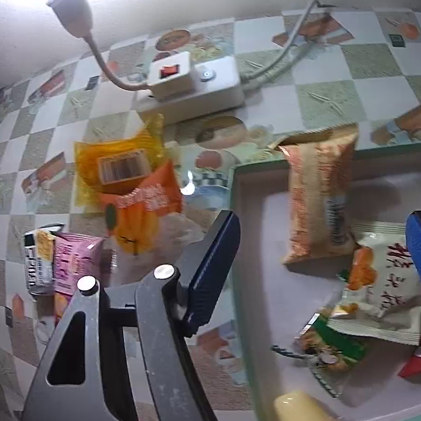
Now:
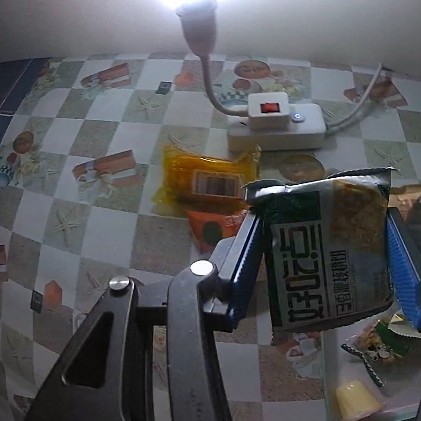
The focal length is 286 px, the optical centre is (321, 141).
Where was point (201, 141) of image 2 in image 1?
[121, 126]
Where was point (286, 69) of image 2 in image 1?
[207, 30]
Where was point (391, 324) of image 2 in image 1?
[332, 319]
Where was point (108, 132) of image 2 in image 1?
[46, 140]
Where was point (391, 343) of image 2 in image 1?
[338, 344]
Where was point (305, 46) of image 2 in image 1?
[225, 1]
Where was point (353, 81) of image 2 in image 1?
[284, 25]
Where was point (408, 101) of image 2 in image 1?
[354, 34]
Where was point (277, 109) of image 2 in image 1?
[176, 70]
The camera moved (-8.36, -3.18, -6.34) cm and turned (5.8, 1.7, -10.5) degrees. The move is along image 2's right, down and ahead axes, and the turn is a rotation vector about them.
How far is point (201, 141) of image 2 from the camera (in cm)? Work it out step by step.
In image 1: (121, 126)
Lens distortion: too large to triangulate
Depth by eye ~ 32.1 cm
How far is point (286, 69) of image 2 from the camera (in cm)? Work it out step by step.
In image 1: (207, 30)
Lens distortion: too large to triangulate
Depth by eye ~ 41.2 cm
